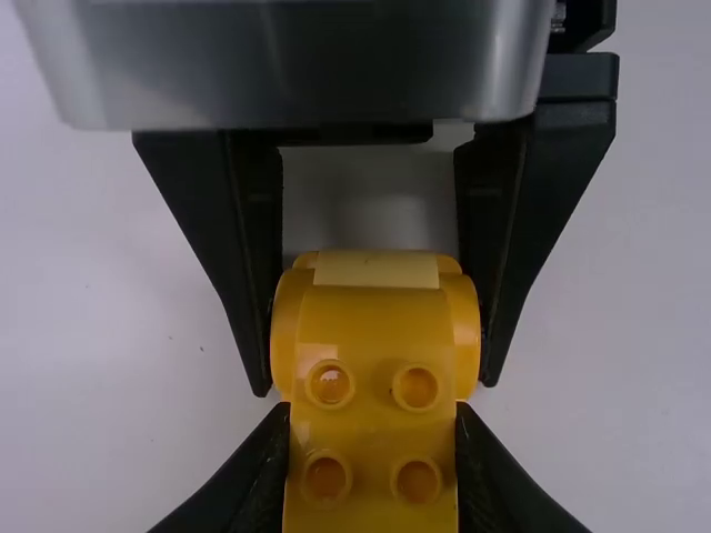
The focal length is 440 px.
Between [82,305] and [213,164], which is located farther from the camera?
[82,305]

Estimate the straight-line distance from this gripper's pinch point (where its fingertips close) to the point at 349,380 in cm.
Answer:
1.8

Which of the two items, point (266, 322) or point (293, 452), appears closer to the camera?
point (293, 452)

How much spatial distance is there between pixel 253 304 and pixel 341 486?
0.156 feet

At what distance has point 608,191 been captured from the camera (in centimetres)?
15.7

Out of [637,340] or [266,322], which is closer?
[266,322]

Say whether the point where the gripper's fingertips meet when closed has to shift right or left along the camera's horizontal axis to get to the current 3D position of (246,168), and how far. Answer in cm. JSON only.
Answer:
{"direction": "left", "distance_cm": 2.8}

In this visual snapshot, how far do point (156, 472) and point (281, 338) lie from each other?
0.074m

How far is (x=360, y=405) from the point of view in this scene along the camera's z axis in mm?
83

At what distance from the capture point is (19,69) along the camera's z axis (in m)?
0.171

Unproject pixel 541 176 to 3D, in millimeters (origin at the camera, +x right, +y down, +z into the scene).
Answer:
(38, -20, 92)

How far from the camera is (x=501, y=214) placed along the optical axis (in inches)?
3.91

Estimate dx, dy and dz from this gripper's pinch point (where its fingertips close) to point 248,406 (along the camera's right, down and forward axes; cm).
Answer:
(-3.7, 0.9, 4.2)

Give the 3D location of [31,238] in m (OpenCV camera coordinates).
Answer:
(-0.118, -0.012, 0.152)

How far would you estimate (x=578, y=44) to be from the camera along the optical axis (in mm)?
92

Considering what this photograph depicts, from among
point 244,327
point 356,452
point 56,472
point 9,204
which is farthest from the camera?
point 9,204

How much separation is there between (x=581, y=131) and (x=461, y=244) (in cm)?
5.7

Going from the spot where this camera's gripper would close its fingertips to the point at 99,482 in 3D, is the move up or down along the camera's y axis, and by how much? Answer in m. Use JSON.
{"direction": "down", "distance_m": 0.030}

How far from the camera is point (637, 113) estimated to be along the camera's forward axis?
0.165 meters

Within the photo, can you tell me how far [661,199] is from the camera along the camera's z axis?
0.156 meters

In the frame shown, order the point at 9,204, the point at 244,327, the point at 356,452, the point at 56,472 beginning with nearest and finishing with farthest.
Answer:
1. the point at 356,452
2. the point at 244,327
3. the point at 56,472
4. the point at 9,204

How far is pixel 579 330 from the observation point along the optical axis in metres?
0.143

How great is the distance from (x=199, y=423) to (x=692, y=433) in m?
0.155

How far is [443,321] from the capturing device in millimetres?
92

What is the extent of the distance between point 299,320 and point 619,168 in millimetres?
136

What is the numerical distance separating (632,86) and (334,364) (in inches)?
6.55

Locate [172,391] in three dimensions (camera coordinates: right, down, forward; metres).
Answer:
(-0.062, 0.039, 0.138)
